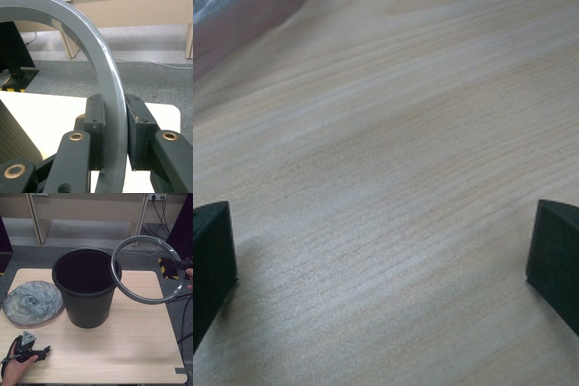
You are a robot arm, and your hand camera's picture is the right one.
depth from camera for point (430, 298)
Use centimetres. 10.2
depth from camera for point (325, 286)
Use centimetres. 10.0
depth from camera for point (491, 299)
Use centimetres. 10.3
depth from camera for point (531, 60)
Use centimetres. 15.3
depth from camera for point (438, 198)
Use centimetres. 11.7
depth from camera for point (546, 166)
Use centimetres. 12.7
